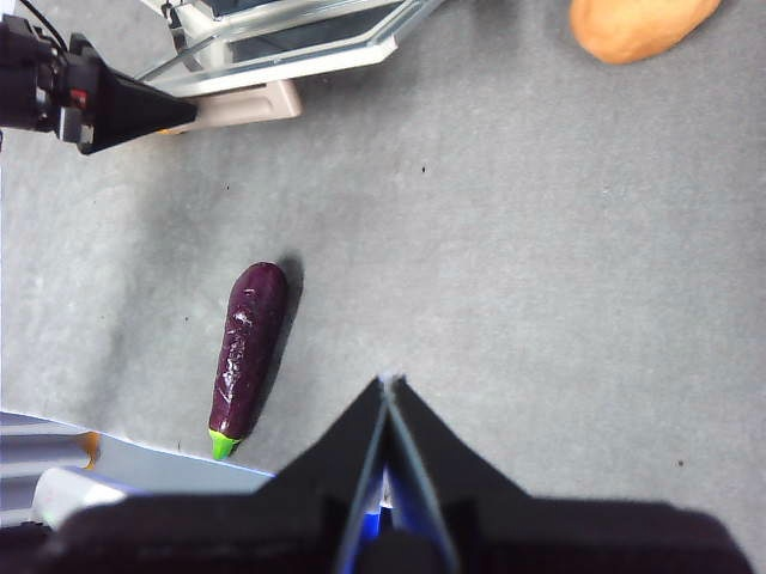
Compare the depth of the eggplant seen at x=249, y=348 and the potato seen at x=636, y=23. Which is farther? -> the eggplant
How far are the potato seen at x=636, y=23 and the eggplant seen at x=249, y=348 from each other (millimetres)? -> 354 millimeters
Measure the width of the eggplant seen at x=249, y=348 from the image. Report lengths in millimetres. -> 42 millimeters
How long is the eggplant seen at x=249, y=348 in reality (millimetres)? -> 170 millimeters
